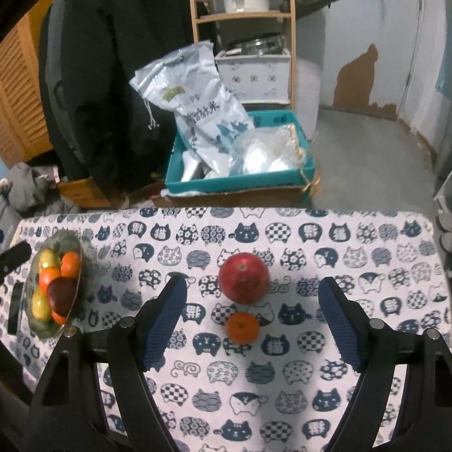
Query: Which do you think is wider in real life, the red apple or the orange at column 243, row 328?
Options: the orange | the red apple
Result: the red apple
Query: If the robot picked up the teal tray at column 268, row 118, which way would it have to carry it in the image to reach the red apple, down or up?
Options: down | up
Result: down
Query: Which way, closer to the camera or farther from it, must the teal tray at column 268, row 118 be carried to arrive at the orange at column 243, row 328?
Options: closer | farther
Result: closer
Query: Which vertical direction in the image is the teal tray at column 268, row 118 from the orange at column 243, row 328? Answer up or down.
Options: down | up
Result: up
